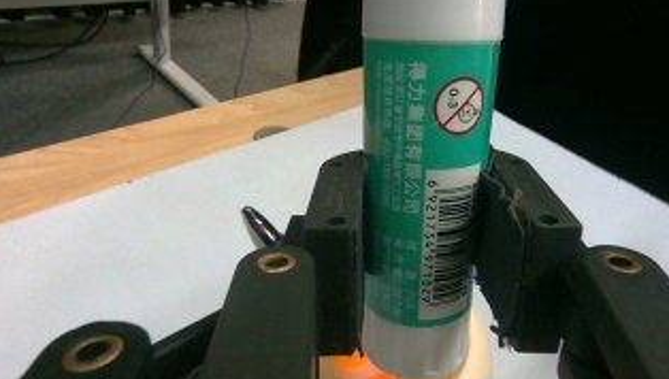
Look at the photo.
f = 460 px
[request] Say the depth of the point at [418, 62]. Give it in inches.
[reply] 3.2
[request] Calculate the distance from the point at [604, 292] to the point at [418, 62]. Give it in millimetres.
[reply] 47
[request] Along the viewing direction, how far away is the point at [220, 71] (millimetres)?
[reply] 1877
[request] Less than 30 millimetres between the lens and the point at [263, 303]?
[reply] no
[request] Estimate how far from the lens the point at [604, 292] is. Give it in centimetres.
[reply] 6.1
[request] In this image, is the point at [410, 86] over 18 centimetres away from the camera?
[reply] no
